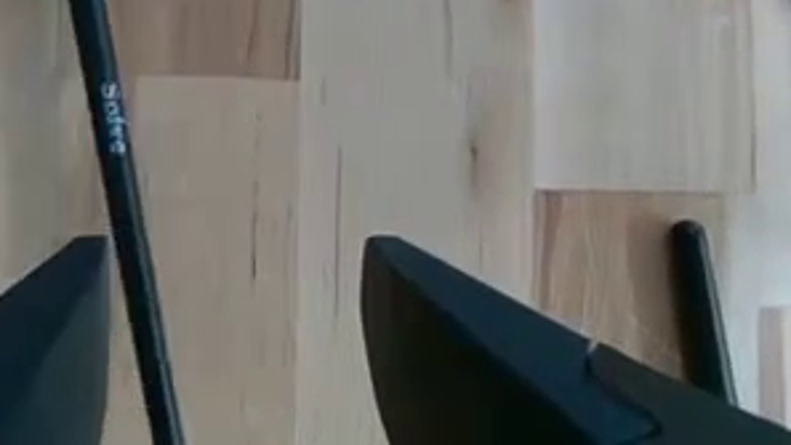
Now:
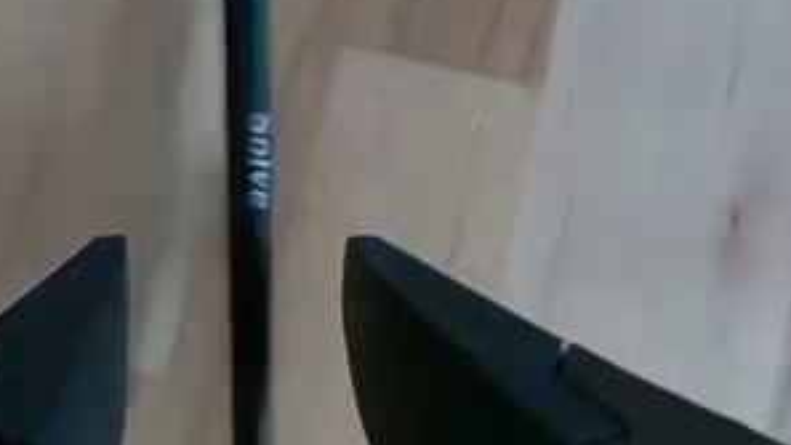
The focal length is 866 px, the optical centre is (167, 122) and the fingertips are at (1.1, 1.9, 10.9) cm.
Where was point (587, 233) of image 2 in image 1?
[358, 183]
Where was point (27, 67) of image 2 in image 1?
out of view
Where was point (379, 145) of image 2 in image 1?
[180, 144]
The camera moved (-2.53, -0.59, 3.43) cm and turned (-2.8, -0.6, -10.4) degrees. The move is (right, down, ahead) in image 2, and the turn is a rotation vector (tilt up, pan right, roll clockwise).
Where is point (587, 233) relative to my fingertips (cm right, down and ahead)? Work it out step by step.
In image 1: (358, 183)
Lens distortion: small
Without the rotation = (358, 183) rotated by (2.8, 0.6, 10.4) degrees = (357, 175)
Shift in x = 357 − 587 = -230 px
Pixels from centre = 357 − 167 = 190 px
Depth = (focal length × move right − pixels from centre × move ahead) / shift = (866 × (-2.53) − 190 × 3.43) / (-230) = (-2190.98 − 651.7) / (-230) = -2842.68 / (-230) = 12.4 cm
Right of the camera = (x − centre x) × depth / focal length = (587 − 167) × 12.4 / 866 = 6.0 cm
Down from the camera = (y − centre y) × depth / focal length = (233 − 122) × 12.4 / 866 = 1.6 cm
Offset = (right, down, depth) − fingertips = (6.0, 1.6, 12.4) − (1.1, 1.9, 10.9) = (4.9, -0.3, 1.5) cm
Between the fingers? maybe
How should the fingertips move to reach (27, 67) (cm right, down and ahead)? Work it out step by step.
In image 1: out of view, so can't triangulate
Estimated depth ≈ 11.5 cm
Right of the camera = (x − centre x) × depth / focal length = (27 − 167) × 11.5 / 866 = -1.9 cm
Down from the camera = (y − centre y) × depth / focal length = (67 − 122) × 11.5 / 866 = -0.7 cm
Offset = (right, down, depth) − fingertips = (-1.9, -0.7, 11.5) − (1.1, 1.9, 10.9) = (-3.0, -2.6, 0.6) cm
Between the fingers? no
